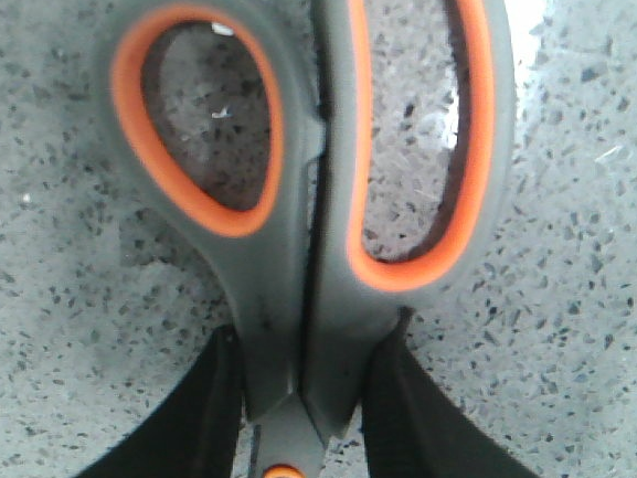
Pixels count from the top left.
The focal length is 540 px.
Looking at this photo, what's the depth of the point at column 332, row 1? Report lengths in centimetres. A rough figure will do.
10 centimetres

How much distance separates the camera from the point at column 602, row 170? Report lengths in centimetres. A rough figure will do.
11 centimetres

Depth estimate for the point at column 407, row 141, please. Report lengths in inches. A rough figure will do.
4 inches

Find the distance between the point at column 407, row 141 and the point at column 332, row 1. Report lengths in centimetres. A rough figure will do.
3 centimetres

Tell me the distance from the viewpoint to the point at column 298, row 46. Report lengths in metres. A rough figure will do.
0.10 metres

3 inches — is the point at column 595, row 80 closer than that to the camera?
No

